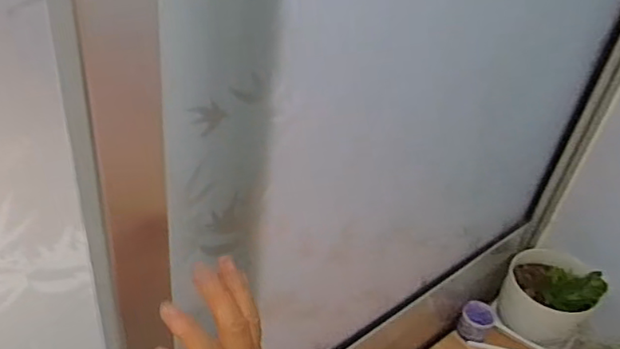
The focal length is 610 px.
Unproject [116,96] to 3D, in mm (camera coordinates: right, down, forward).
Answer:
(-108, -44, 332)

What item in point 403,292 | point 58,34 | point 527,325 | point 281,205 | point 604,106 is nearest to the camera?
point 58,34

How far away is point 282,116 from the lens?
1.473 feet

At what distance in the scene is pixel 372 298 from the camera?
0.757 m

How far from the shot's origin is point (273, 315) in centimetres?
59.1

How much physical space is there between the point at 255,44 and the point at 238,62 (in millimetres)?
17

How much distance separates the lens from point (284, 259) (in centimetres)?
55.9

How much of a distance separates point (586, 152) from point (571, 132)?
0.056 metres

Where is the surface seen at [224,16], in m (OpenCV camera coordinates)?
(-0.051, -0.094, 0.361)

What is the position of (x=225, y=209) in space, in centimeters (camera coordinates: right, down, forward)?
(-6.4, 2.7, 45.5)

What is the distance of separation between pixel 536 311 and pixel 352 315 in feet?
1.329

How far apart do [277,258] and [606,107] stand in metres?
0.600

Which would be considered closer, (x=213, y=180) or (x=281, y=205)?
(x=213, y=180)

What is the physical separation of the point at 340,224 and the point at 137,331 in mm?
231

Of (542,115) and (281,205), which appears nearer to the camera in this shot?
(281,205)

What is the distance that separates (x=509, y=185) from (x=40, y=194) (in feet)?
2.734

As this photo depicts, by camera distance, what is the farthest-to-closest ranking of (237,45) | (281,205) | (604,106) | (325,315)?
(604,106) > (325,315) > (281,205) > (237,45)

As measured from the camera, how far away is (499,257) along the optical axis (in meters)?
1.061

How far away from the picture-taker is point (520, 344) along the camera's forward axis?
1029 millimetres

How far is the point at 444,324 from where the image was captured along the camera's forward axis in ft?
3.336

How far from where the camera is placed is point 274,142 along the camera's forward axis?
463 mm

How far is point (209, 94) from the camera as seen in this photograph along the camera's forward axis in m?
0.385
